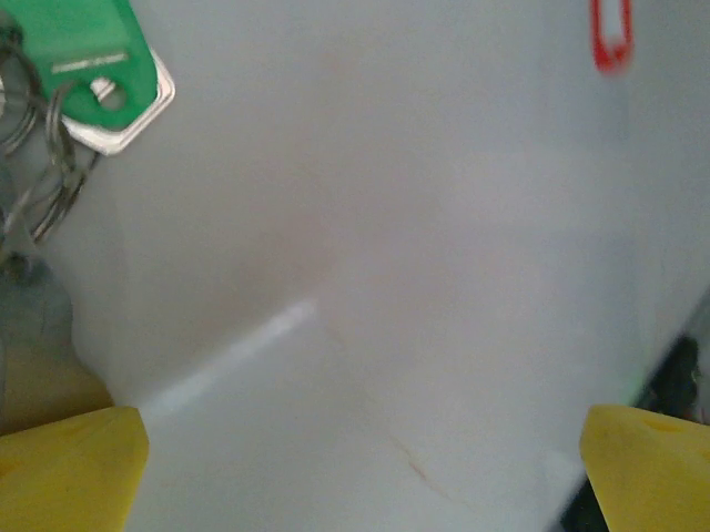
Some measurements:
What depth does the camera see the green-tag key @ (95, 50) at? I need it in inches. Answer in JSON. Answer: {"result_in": 3.1}
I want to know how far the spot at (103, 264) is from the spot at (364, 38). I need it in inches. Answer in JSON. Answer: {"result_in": 3.5}
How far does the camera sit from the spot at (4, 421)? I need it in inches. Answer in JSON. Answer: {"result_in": 3.3}
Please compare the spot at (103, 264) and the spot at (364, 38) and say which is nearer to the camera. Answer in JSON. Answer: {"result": "spot at (103, 264)"}
